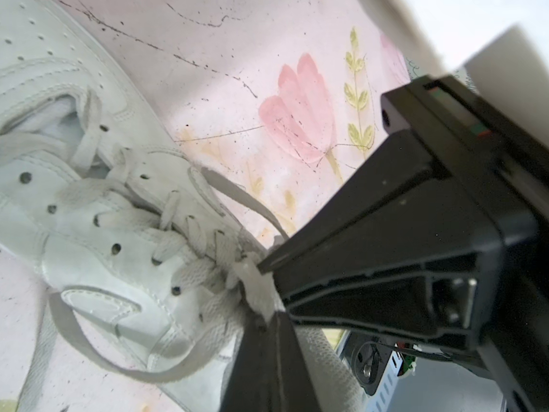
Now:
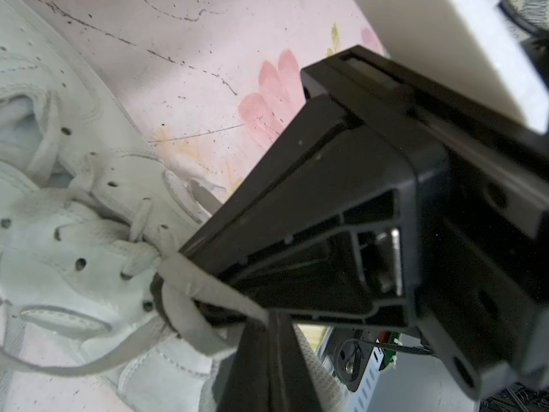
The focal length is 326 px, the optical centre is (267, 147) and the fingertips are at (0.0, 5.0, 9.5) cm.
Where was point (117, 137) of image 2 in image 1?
[147, 135]
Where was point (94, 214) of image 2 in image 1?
[129, 203]
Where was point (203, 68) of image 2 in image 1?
[225, 72]
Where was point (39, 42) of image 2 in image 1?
[80, 47]
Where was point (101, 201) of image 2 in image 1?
[135, 191]
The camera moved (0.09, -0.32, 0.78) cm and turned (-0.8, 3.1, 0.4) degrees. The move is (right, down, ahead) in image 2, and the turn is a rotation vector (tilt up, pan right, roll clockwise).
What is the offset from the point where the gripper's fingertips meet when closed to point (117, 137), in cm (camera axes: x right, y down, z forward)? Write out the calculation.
Same point in image 1: (147, 135)
Lens distortion: small
With the camera's turn undone = (147, 135) rotated by (0.8, -3.1, -0.4) degrees = (126, 131)
Disparity in x = 126 - 117 = 9 px, too small to triangulate
Depth ≈ 14.9 cm
Right of the camera = (x - centre x) · depth / focal length = (117 - 267) · 14.9 / 326 = -6.9 cm
Down from the camera = (y - centre y) · depth / focal length = (137 - 147) · 14.9 / 326 = -0.5 cm
Offset = (right, down, depth) - fingertips = (-6.9, -0.5, 14.9) - (0.0, 5.0, 9.5) = (-6.9, -5.5, 5.4) cm
Between the fingers? no
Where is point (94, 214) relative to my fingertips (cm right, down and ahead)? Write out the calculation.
Same point in image 1: (129, 203)
Lens distortion: small
With the camera's turn undone = (129, 203) rotated by (0.8, -3.1, -0.4) degrees = (108, 201)
Disparity in x = 108 - 94 = 14 px
Pixels from centre = 108 - 267 = -159 px
Depth = (focal length · move right - pixels from centre · move ahead) / disparity = (326 · 0.09 - (-159) · 0.78) / 14 = (29.34 - (-124.02)) / 14 = 153.36 / 14 = 11.0 cm
Right of the camera = (x - centre x) · depth / focal length = (94 - 267) · 11.0 / 326 = -5.8 cm
Down from the camera = (y - centre y) · depth / focal length = (214 - 147) · 11.0 / 326 = 2.3 cm
Offset = (right, down, depth) - fingertips = (-5.8, 2.3, 11.0) - (0.0, 5.0, 9.5) = (-5.8, -2.7, 1.5) cm
Between the fingers? no
